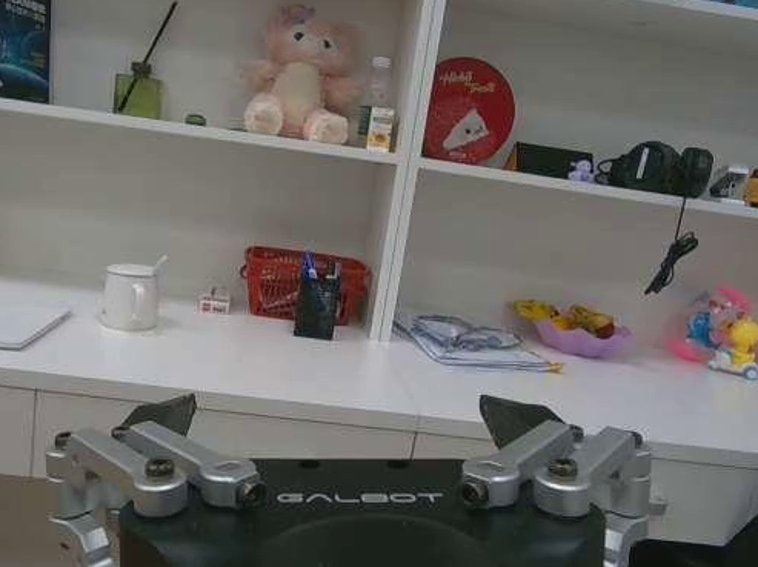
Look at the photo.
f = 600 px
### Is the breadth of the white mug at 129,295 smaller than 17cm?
Yes

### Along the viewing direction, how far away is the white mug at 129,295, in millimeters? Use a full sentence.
Along the camera's viewing axis, the white mug at 129,295 is 966mm out.

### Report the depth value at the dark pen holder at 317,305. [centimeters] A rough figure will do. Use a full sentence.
Along the camera's viewing axis, the dark pen holder at 317,305 is 108cm out.

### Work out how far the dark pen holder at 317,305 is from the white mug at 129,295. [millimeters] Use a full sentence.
The white mug at 129,295 lies at a distance from the dark pen holder at 317,305 of about 324mm.

